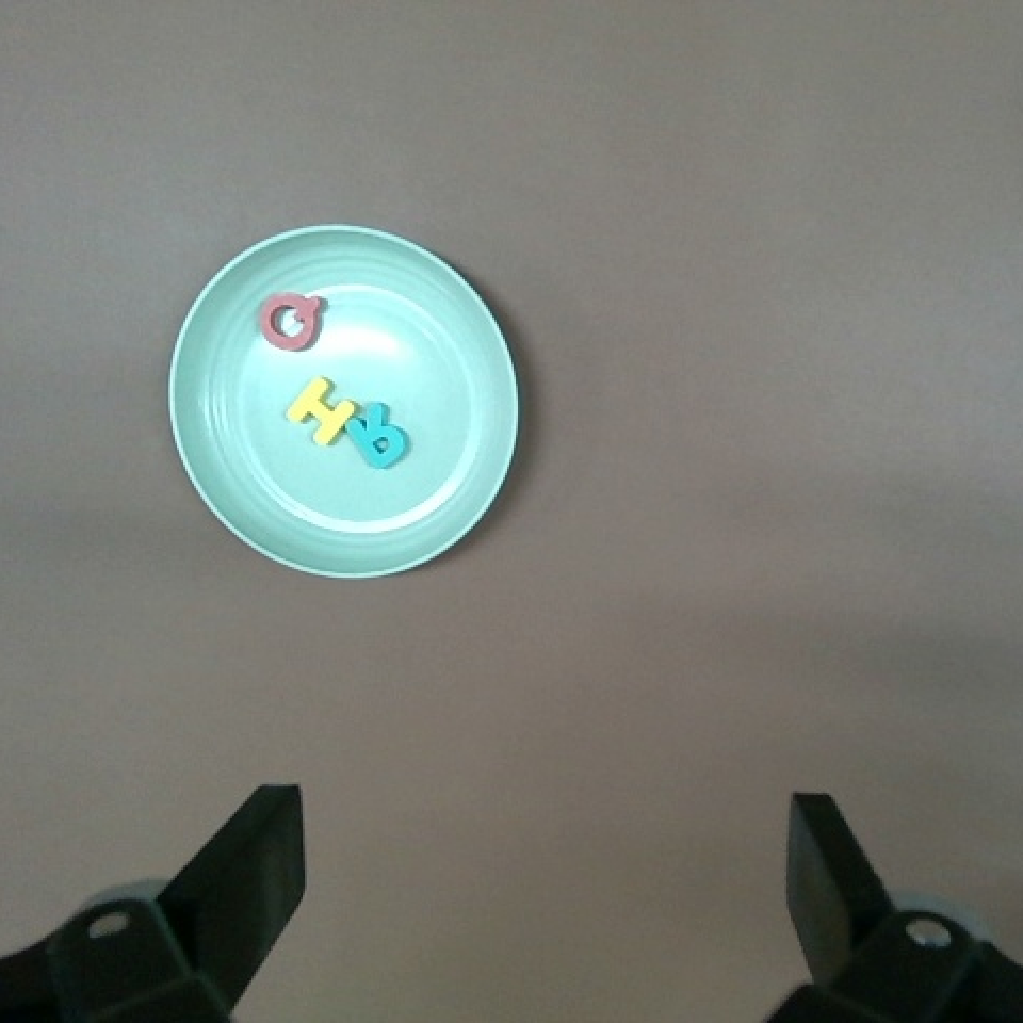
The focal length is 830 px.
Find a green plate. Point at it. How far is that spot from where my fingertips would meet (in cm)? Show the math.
Where the fingertips would meet: pixel (547, 832), depth ≈ 16.4 cm
Green plate: pixel (410, 346), depth ≈ 48.0 cm
Ahead = object depth − fingertip depth = 48.0 − 16.4 = 31.6 cm
Right of the fingertips ≈ -10.0 cm
Down from the fingertips ≈ -16.4 cm
Straight-line distance = √(ahead² + right² + down²) = √(31.6² + (-10.0)² + (-16.4)²) = 37.0 cm
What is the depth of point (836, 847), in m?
0.127
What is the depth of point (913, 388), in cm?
49.7
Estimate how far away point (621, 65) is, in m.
0.462
